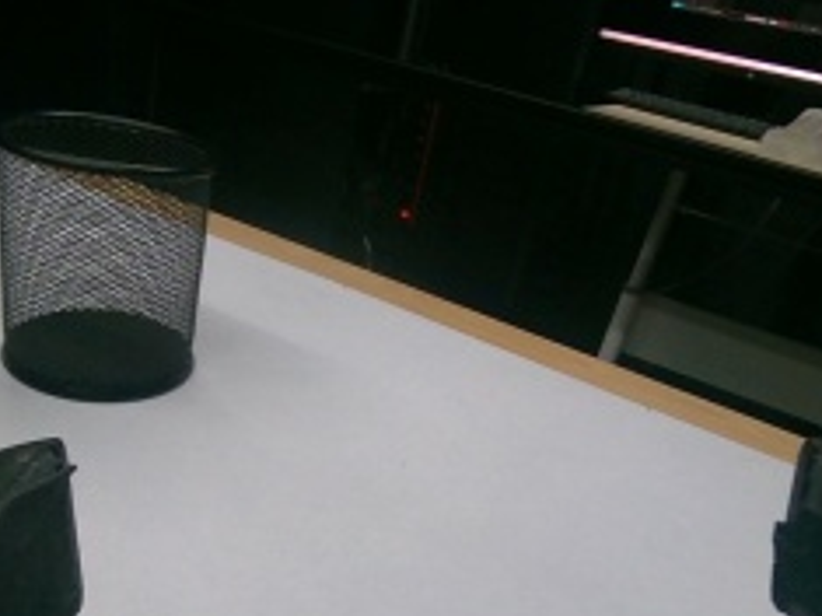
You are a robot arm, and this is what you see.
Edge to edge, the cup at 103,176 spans 7.7 cm.
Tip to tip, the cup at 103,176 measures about 12.5 cm.
